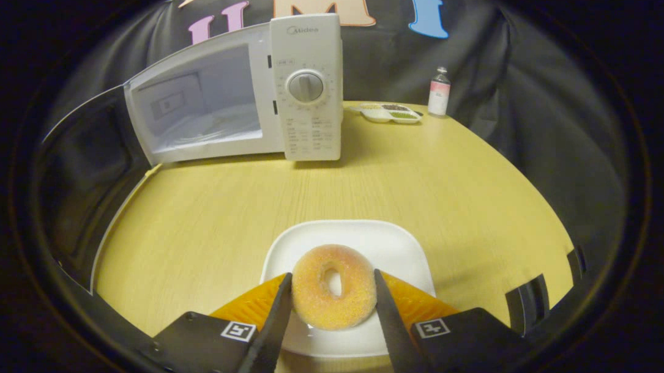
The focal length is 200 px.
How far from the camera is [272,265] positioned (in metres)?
0.155

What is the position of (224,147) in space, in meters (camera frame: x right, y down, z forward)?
(-0.184, -0.079, 0.294)

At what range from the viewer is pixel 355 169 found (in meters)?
0.284

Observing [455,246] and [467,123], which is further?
[467,123]

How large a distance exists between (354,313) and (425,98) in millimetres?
798

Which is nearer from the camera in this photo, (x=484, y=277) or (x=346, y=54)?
(x=484, y=277)

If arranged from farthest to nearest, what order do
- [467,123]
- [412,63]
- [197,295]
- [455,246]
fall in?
[467,123] > [412,63] > [455,246] > [197,295]

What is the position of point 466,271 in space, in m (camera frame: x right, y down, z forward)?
(0.134, 0.093, 0.142)

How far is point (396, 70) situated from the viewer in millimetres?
563

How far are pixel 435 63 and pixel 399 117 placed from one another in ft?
1.301

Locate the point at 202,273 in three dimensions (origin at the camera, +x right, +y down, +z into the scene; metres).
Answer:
(-0.132, 0.097, 0.147)

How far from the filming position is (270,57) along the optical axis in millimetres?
199

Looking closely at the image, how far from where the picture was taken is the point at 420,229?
19.1 cm

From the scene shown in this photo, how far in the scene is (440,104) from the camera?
49.3 cm

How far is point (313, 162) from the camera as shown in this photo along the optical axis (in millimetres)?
304

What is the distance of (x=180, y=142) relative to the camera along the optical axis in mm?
300

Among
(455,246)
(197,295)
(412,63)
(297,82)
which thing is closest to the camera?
(197,295)

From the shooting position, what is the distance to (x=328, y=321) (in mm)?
97

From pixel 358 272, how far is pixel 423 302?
54 mm

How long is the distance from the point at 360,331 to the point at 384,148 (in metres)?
0.315

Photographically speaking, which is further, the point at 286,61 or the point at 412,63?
the point at 412,63

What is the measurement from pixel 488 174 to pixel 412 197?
0.198 meters

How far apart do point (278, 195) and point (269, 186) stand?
2.7cm
